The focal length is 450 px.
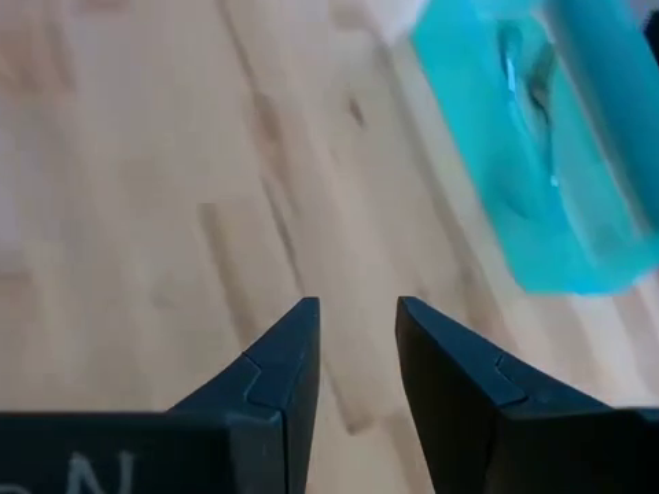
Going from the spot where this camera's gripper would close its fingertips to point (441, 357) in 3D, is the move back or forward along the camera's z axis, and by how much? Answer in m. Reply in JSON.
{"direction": "back", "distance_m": 0.031}

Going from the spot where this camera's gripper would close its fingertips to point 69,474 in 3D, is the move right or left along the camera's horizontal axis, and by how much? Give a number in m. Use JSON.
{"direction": "left", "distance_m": 0.029}

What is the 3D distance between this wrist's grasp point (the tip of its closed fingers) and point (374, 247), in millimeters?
191

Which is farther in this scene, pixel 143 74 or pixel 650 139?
pixel 650 139

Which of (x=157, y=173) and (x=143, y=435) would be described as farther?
(x=157, y=173)

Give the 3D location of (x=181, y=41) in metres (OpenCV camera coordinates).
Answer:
(-0.093, -0.129, 0.277)

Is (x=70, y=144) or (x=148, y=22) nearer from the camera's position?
(x=70, y=144)

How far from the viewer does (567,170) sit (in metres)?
0.39

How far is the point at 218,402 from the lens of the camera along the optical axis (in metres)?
0.06

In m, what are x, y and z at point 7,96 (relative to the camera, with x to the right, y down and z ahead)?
(-0.170, -0.079, 0.231)

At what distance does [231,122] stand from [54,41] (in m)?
0.11

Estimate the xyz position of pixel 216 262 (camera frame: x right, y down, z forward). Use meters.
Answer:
(-0.064, 0.009, 0.254)

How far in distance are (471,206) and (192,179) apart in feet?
0.67

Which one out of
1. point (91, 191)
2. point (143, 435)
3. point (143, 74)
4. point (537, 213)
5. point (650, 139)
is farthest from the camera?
point (650, 139)

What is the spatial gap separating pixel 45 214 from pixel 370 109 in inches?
8.54

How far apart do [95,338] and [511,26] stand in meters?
0.42

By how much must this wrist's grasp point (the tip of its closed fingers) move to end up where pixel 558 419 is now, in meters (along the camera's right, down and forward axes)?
(0.019, 0.003, -0.055)

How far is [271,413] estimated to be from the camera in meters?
0.06

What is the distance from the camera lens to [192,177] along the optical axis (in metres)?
0.26

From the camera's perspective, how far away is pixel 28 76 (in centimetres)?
23.7

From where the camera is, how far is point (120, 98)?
0.833 feet

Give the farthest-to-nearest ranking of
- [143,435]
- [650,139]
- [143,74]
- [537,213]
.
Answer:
[650,139], [537,213], [143,74], [143,435]

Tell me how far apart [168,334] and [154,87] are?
145 millimetres

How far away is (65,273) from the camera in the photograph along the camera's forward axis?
0.22 metres

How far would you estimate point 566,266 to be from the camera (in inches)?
11.58

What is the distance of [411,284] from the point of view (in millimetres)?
303
